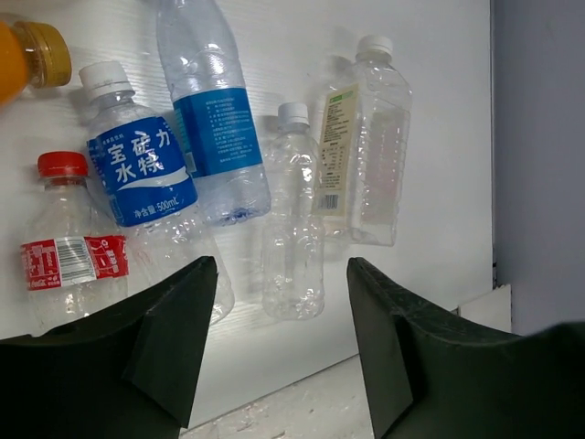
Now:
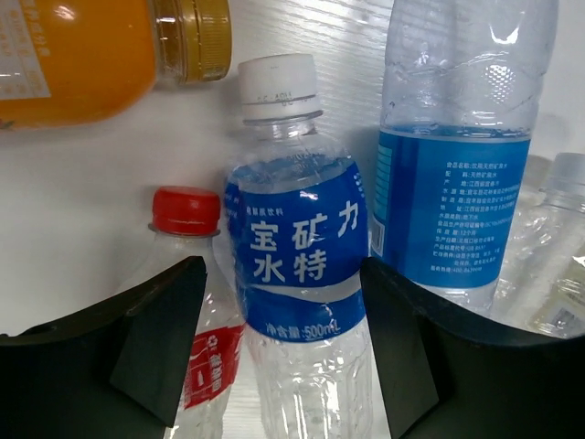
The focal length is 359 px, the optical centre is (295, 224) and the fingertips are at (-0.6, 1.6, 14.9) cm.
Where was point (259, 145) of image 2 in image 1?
[101, 112]
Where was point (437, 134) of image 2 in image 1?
[197, 92]
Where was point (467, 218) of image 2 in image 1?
[226, 128]
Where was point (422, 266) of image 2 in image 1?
[216, 162]
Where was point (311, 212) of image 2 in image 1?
[139, 133]
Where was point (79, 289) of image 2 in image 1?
out of view
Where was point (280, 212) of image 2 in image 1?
[121, 136]
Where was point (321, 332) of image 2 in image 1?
[167, 205]
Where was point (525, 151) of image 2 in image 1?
[243, 93]
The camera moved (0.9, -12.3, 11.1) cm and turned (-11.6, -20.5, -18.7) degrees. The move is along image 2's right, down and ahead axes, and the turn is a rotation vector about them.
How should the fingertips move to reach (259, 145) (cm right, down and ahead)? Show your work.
Same point in image 1: (101, 112)
Lens distortion: small
Without the rotation = (101, 112) rotated by (11.6, 20.5, 18.7) degrees = (288, 5)
Disparity in y = 5 − 145 = -140 px
Pixels from centre = 5 − 224 = -219 px
Depth = (focal length × move down − pixels from centre × move ahead) / disparity = (359 × (-12.3) − (-219) × 11.1) / (-140) = (-4415.7 − (-2430.9)) / (-140) = -1984.8 / (-140) = 14.2 cm
Right of the camera = (x − centre x) × depth / focal length = (259 − 295) × 14.2 / 359 = -1.4 cm
Down from the camera = (y − centre y) × depth / focal length = (145 − 224) × 14.2 / 359 = -3.1 cm
From the fingertips = (right, down, depth) − fingertips = (-1.4, -3.1, 14.2) − (-0.6, 1.6, 14.9) = (-0.8, -4.7, -0.7) cm
Would closing now pinch that exact spot? no
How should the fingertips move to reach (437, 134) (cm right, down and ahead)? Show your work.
Same point in image 1: (197, 92)
Lens distortion: small
Without the rotation = (197, 92) rotated by (11.6, 20.5, 18.7) degrees = (387, -2)
Disparity in y = -2 − 134 = -136 px
Pixels from centre = -2 − 224 = -226 px
Depth = (focal length × move down − pixels from centre × move ahead) / disparity = (359 × (-12.3) − (-226) × 11.1) / (-136) = (-4415.7 − (-2508.6)) / (-136) = -1907.1 / (-136) = 14.0 cm
Right of the camera = (x − centre x) × depth / focal length = (437 − 295) × 14.0 / 359 = 5.5 cm
Down from the camera = (y − centre y) × depth / focal length = (134 − 224) × 14.0 / 359 = -3.5 cm
From the fingertips = (right, down, depth) − fingertips = (5.5, -3.5, 14.0) − (-0.6, 1.6, 14.9) = (6.1, -5.1, -0.9) cm
Would closing now pinch that exact spot? no
